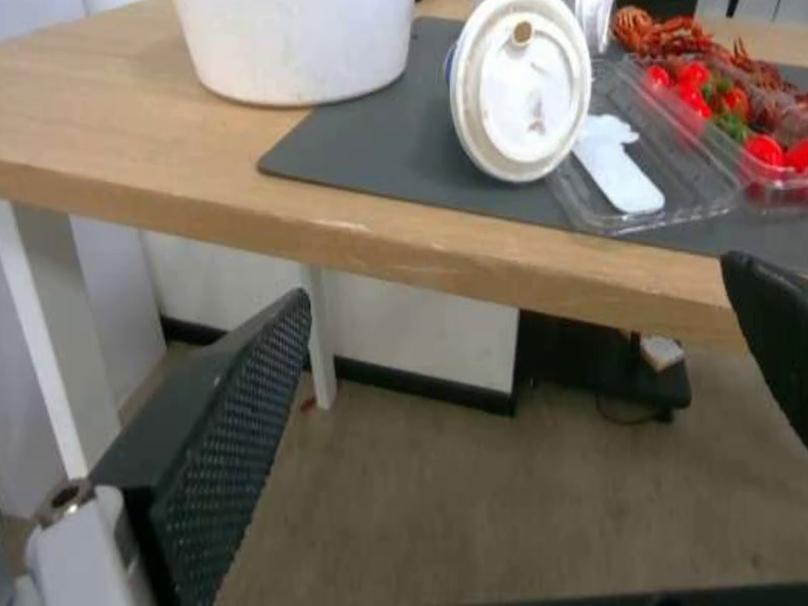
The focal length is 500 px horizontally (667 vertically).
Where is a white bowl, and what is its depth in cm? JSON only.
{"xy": [293, 2], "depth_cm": 35.5}
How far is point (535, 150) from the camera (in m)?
0.304
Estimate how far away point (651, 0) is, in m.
0.707
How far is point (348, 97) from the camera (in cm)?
41.5
